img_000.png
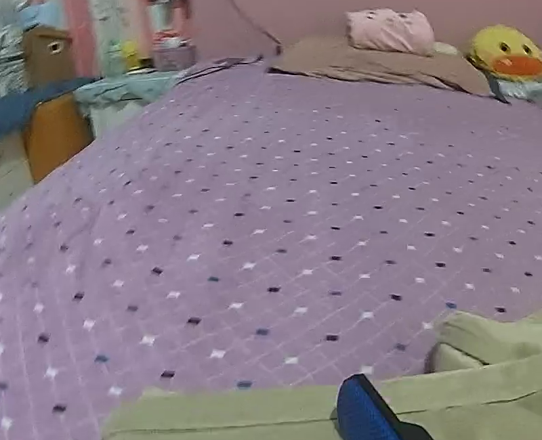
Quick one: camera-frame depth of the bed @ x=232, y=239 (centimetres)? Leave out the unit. 40.4
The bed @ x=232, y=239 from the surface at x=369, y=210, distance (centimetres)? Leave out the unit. 16.3
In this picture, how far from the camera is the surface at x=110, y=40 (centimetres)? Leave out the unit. 168.7
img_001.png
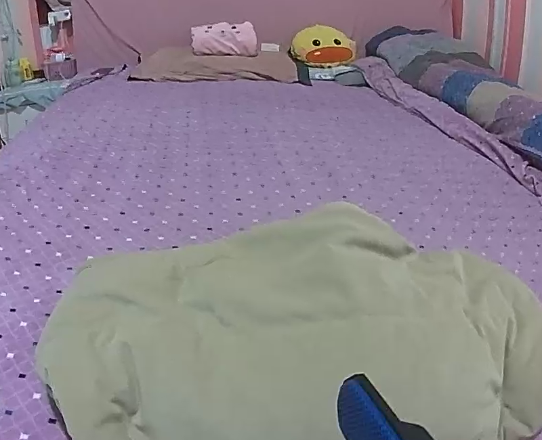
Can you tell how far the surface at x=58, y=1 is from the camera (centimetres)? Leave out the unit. 174.8
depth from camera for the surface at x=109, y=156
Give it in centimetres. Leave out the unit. 92.1
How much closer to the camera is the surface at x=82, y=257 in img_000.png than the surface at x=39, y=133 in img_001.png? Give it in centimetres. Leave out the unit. 69.8
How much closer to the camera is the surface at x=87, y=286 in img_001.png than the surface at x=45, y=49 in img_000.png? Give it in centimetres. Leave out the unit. 114.0
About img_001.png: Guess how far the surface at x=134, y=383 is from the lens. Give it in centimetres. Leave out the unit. 30.2
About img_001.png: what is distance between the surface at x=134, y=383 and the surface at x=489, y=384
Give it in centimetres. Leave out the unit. 32.0
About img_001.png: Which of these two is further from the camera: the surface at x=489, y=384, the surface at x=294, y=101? surface at x=294, y=101
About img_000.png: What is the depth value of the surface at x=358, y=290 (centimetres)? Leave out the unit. 33.8
